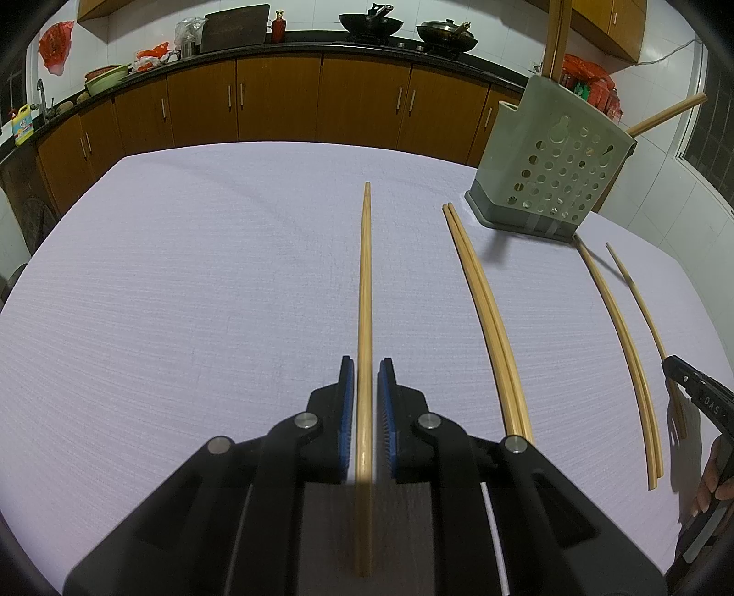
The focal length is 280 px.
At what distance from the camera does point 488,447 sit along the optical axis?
0.219 ft

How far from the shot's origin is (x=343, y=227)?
0.203m

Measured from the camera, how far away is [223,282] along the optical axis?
157mm

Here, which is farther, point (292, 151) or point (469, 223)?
point (292, 151)

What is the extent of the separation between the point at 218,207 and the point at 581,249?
36.8 cm

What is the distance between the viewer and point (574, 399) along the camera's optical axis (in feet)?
0.442

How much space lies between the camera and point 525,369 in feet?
0.480

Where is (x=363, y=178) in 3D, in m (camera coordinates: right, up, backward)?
(-0.002, 0.117, -0.255)

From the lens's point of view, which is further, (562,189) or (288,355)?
(562,189)

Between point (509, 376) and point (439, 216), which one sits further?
point (439, 216)

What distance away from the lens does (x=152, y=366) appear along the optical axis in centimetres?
11.6

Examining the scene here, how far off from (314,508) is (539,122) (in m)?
0.270

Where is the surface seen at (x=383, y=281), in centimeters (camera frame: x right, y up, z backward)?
(1.1, 1.1, -17.4)

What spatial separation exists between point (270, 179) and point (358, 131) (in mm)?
1143

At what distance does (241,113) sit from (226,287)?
4.313ft

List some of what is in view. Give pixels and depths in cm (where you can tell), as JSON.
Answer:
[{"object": "single thin chopstick", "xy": [642, 307]}, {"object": "table", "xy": [184, 275], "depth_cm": 15.6}, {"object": "wooden chopstick", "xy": [366, 284], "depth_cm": 16.9}, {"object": "grey-green perforated utensil holder", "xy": [553, 156], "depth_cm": 17.2}]

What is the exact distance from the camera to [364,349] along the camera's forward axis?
14.0cm

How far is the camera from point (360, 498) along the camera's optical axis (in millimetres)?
93
